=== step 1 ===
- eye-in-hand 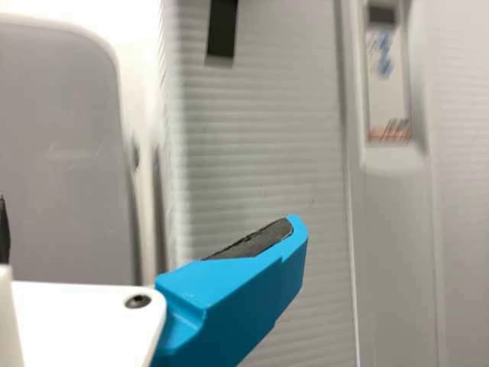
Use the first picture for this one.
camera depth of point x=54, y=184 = 22.1 centimeters
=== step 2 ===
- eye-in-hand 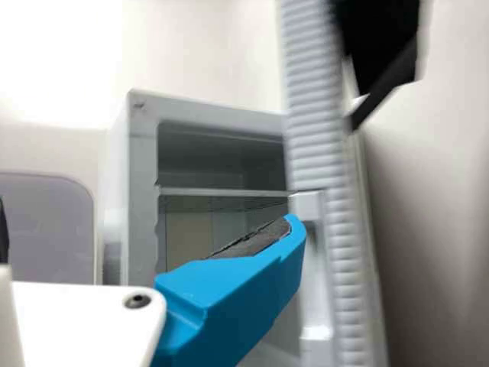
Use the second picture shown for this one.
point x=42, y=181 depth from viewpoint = 32.8 centimeters
